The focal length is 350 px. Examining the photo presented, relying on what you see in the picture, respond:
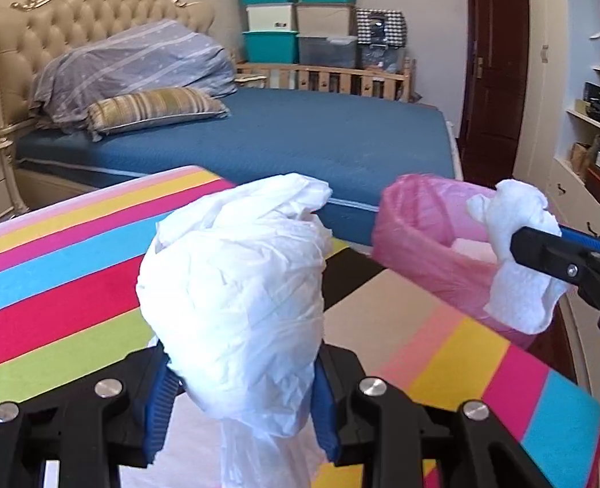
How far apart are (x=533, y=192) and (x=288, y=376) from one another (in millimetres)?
154

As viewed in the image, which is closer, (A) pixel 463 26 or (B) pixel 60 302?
(B) pixel 60 302

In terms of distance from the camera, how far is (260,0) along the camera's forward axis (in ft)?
9.415

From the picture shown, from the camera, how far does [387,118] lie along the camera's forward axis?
154.2 cm

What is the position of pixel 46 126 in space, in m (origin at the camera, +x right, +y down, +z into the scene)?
(-1.241, -0.594, 1.355)

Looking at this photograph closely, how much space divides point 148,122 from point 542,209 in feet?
4.360

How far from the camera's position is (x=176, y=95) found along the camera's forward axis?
50.37 inches

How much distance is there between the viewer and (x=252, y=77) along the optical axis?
3177 millimetres

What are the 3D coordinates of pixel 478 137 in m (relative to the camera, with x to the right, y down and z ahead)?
(1.957, -1.105, 3.330)

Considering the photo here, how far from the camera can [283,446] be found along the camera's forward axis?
9.1 cm

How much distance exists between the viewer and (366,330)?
0.245 metres

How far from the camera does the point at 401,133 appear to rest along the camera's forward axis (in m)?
1.319

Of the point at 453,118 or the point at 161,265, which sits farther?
the point at 453,118

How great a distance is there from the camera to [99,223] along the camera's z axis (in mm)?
348

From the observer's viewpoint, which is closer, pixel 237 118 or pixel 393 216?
pixel 393 216

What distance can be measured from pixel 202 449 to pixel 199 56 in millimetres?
2116

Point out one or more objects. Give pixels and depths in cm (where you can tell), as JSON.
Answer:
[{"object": "crumpled white plastic bag", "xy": [243, 282], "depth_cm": 8.6}, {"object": "tissue", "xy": [523, 299]}]

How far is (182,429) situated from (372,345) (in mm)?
134
